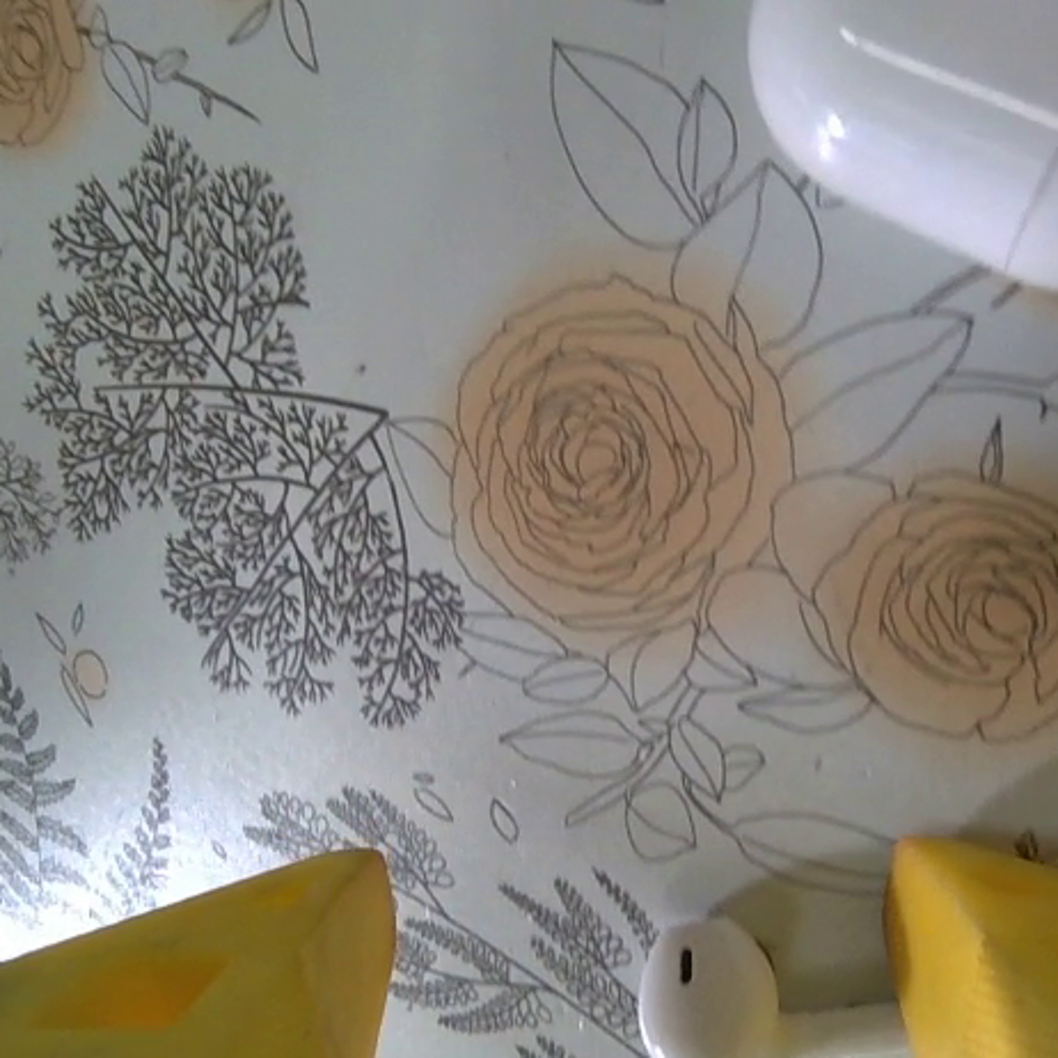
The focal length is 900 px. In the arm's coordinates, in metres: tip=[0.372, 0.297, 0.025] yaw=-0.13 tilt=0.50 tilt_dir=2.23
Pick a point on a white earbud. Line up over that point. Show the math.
White earbud: at (713, 1029)
Spot straight below the gripper: (674, 850)
Error right in the picture ≈ 0.006 m
Error up in the picture ≈ -0.016 m
Picture right, in the arm's axes = (cos(yaw), sin(yaw)) = (cos(-0.13), sin(-0.13)) = (0.992, -0.130)
Picture up, in the arm's axes = (-sin(yaw), cos(yaw)) = (0.130, 0.992)
Move = error right × picture right + error up × picture up = 0.006 × (0.992, -0.130) + (-0.016) × (0.130, 0.992) = (0.004, -0.017) m
Goal = tip + move = (0.372, 0.297) + (0.004, -0.017) = (0.376, 0.280) m
Distance to move = √(0.004² + (-0.017)²) = 0.017 m
Lined up before the move (within 0.02 m)? 0.017 < 0.02, so yes
